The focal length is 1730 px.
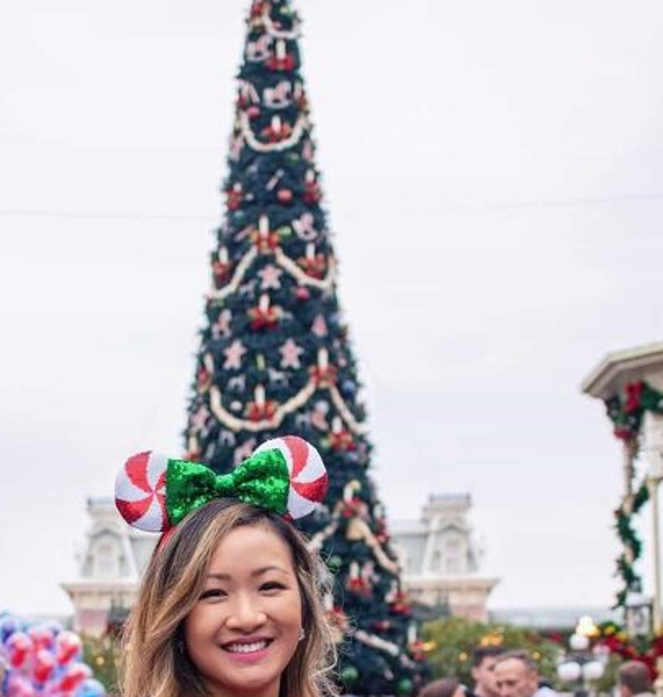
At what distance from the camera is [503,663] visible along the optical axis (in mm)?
8740

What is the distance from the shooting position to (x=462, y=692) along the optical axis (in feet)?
31.2

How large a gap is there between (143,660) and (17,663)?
13547 millimetres

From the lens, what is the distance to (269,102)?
3079 cm

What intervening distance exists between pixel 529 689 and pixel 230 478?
217 inches

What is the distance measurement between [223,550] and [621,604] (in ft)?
70.9

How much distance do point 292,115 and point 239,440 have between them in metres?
5.94

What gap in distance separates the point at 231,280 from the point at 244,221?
42.0 inches

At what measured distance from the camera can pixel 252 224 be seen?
3015 centimetres

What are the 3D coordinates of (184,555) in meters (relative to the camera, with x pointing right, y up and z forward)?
(-0.28, -0.40, 3.32)

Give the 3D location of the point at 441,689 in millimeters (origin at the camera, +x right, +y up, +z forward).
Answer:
(602, -1869, 9445)

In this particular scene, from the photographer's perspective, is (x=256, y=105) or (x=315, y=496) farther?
(x=256, y=105)

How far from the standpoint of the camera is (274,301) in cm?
2979

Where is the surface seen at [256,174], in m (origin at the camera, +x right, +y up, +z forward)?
(-1.31, 3.03, 30.33)

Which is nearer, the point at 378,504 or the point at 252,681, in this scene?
the point at 252,681

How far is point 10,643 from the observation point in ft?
54.3

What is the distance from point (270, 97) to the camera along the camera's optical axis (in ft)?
101

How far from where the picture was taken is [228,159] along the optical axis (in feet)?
102

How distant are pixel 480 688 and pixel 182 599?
8.58 m

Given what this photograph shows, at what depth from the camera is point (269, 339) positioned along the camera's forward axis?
29.5m

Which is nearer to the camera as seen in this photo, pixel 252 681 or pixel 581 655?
pixel 252 681
